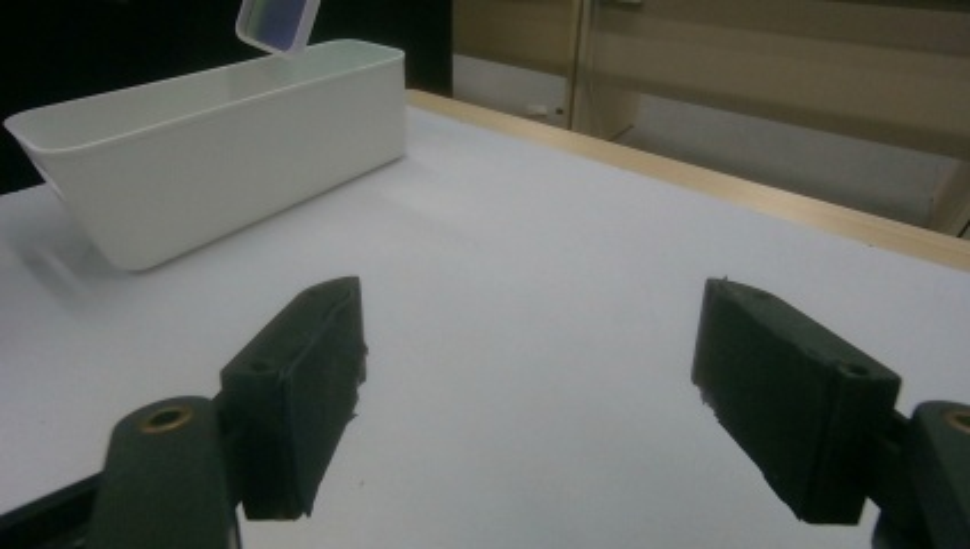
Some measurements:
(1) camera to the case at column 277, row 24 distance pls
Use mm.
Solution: 377
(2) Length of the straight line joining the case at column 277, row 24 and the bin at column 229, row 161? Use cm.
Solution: 11.8
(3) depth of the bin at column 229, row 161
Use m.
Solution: 0.347
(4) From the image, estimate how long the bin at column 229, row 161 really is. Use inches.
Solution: 9.9
